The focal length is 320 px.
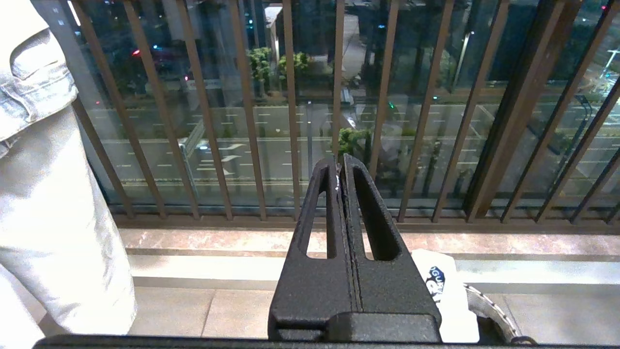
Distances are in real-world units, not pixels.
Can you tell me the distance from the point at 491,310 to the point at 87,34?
1.33m

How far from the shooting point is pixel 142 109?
940mm

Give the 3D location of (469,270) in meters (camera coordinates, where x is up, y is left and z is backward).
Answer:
(-0.369, -0.627, -1.222)

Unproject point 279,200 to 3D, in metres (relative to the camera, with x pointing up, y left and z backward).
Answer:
(-0.089, 0.112, -1.169)

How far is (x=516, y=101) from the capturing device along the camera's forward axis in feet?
2.87

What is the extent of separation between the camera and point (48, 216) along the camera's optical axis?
0.56m

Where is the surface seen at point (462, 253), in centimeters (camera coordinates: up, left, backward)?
(-27.7, -55.0, -112.2)

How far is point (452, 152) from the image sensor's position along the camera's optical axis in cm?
100.5

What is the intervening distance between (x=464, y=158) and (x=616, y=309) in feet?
3.00

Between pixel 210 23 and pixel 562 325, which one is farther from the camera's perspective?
pixel 562 325

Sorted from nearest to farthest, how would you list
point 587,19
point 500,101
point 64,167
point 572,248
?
point 64,167 < point 587,19 < point 500,101 < point 572,248

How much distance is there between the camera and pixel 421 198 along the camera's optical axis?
115.6cm

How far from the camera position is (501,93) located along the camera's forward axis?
2.922 ft

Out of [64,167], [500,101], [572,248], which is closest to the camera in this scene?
[64,167]

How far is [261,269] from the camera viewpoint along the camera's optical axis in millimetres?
1253

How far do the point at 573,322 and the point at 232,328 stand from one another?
1.31 m

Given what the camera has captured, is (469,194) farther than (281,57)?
Yes

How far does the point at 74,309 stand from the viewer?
2.171ft

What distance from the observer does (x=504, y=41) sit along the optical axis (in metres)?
0.80

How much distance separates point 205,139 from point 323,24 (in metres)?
0.50

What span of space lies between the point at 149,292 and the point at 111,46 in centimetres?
98.1

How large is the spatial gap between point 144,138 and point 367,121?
2.338 feet

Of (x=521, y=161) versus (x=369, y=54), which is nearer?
(x=369, y=54)
